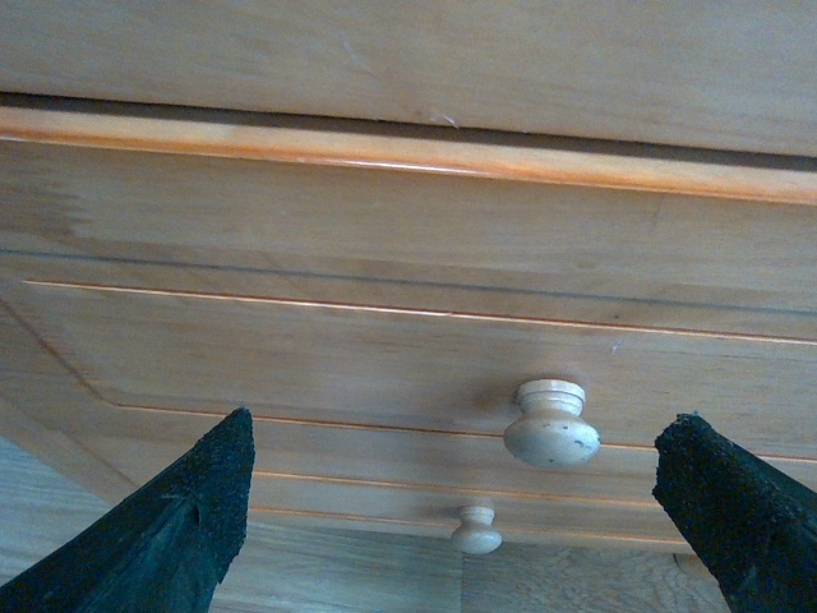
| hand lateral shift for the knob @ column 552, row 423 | right: 1 in |
